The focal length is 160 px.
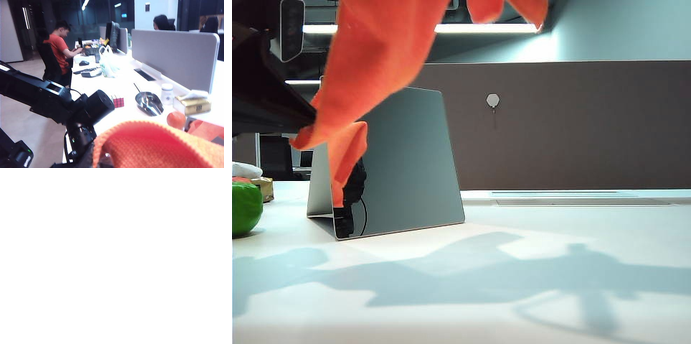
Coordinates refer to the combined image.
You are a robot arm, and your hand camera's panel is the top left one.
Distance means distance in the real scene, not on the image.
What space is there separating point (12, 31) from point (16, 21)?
449 millimetres

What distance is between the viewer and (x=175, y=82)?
3.458 ft

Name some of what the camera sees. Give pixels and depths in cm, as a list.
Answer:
- metal scoop (148, 103): 80.1 cm
- gold box (194, 103): 71.0 cm

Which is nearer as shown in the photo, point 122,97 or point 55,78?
point 122,97

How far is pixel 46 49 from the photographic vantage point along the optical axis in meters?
2.209

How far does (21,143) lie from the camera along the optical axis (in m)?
0.417

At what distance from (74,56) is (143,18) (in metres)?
3.062

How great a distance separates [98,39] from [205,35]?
100.16 inches

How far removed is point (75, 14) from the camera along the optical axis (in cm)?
511.4

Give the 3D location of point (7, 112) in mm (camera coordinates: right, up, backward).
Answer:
(-1550, -423, -2324)

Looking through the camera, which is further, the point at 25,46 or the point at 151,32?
the point at 25,46

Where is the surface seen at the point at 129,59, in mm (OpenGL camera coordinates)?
(184, 276, -1873)

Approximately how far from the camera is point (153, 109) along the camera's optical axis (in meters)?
0.757

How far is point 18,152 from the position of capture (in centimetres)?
39.9

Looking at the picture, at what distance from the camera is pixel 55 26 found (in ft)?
7.786

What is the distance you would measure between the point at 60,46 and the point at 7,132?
4.175 feet

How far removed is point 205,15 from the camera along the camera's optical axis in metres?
4.485

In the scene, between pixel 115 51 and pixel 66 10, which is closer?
pixel 115 51
